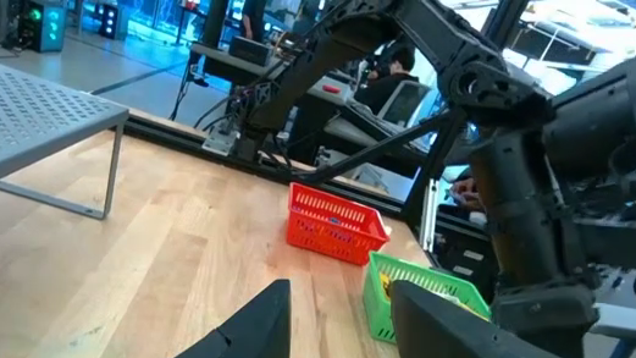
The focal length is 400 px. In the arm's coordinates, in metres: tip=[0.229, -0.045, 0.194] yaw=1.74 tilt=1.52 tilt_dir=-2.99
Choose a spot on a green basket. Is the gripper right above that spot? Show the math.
Green basket: at (398, 269)
Where the gripper would land: below the image
Offset right in the image ≈ 0.166 m
Offset up in the image ≈ 0.354 m
Image right, in the arm's axes = (cos(yaw), sin(yaw)) = (cos(1.74), sin(1.74)) = (-0.168, 0.986)
Image up, in the arm's axes = (-sin(yaw), cos(yaw)) = (-0.986, -0.168)
Move = offset right × image right + offset up × image up = 0.166 × (-0.168, 0.986) + 0.354 × (-0.986, -0.168) = (-0.377, 0.104) m
Goal = tip + move = (0.229, -0.045) + (-0.377, 0.104) = (-0.148, 0.059) m
Length of the move = √((-0.377)² + 0.104²) = 0.391 m
Lined up (within 0.02 m)? 0.391 ≥ 0.02, so no
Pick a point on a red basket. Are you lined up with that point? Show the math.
Red basket: at (333, 226)
Where the gripper would land: below the image
Offset right in the image ≈ 0.078 m
Offset up in the image ≈ 0.416 m
Image right, in the arm's axes = (cos(yaw), sin(yaw)) = (cos(1.74), sin(1.74)) = (-0.168, 0.986)
Image up, in the arm's axes = (-sin(yaw), cos(yaw)) = (-0.986, -0.168)
Move = offset right × image right + offset up × image up = 0.078 × (-0.168, 0.986) + 0.416 × (-0.986, -0.168) = (-0.423, 0.007) m
Goal = tip + move = (0.229, -0.045) + (-0.423, 0.007) = (-0.194, -0.038) m
Length of the move = √((-0.423)² + 0.007²) = 0.423 m
Lined up (within 0.02 m)? 0.423 ≥ 0.02, so no
